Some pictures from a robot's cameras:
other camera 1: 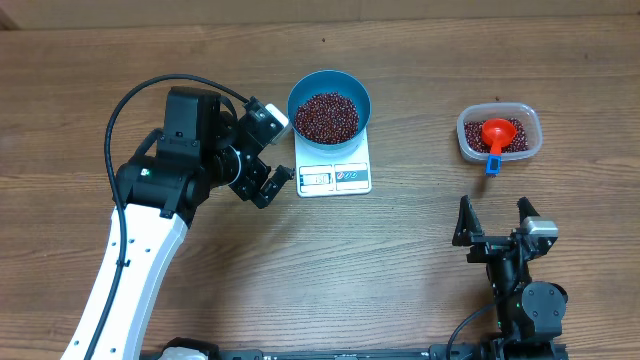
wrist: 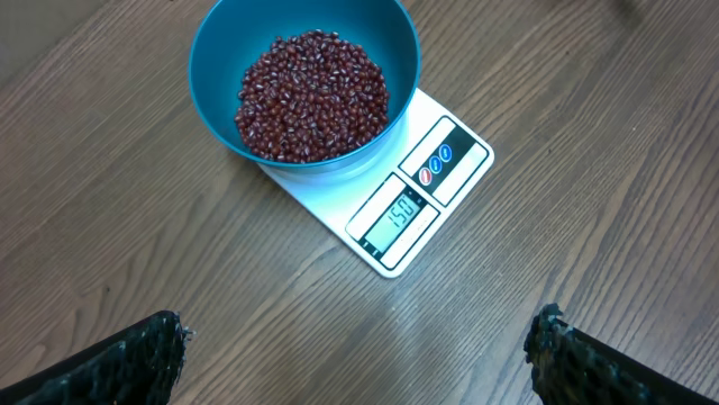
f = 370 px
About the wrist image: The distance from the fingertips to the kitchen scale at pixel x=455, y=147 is 26.1 cm.
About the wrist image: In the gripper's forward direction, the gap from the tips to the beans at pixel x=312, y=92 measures 24.7 cm.
